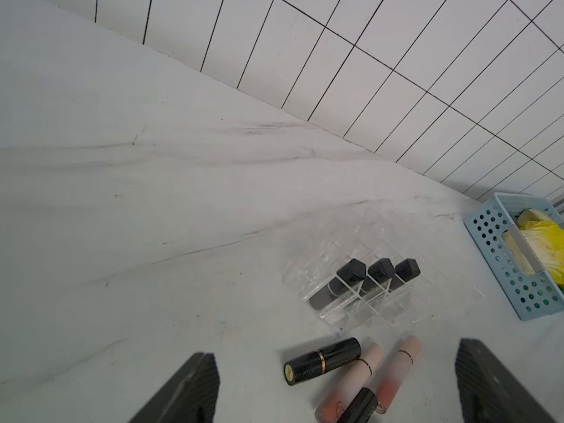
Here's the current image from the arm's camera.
Q1. Please report the left/right offset of the organizer seen at column 344, row 226 from the gripper. [m]
A1. right 0.035 m

Q2. Forward distance along the gripper's axis, fingertips to the organizer seen at column 344, row 226? [m]
A2. 0.288 m

